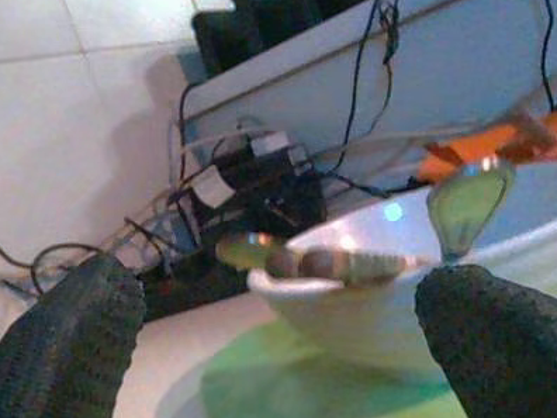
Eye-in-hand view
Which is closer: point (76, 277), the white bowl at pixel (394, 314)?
Should be point (76, 277).

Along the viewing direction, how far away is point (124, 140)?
I'd say 82.2 cm.

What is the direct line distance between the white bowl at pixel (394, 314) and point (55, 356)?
Estimated: 14.5 cm.

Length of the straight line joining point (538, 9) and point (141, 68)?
That's roughly 55.3 cm.

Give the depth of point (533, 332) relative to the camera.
I'd estimate 7.5 cm.

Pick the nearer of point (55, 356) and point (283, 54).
Looks like point (55, 356).

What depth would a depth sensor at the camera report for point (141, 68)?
Approximately 87.7 cm.

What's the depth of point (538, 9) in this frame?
Point (538, 9) sits about 58.1 cm away.

